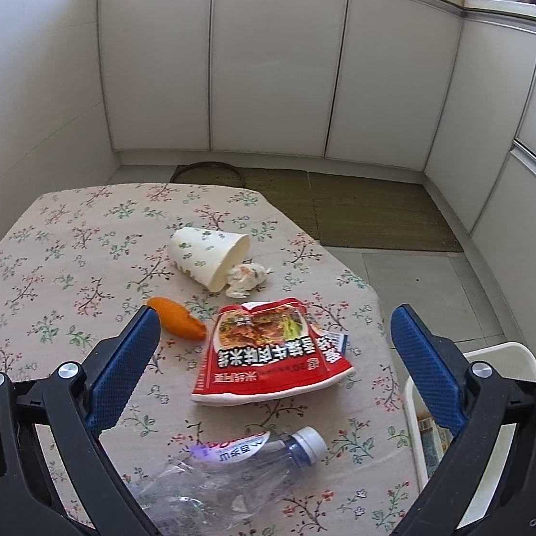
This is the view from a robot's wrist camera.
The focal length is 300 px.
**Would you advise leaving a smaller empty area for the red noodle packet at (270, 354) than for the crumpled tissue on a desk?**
no

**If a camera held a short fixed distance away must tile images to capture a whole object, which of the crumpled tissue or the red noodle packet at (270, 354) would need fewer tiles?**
the crumpled tissue

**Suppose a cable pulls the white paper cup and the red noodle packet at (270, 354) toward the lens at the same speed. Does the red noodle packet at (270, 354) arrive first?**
yes

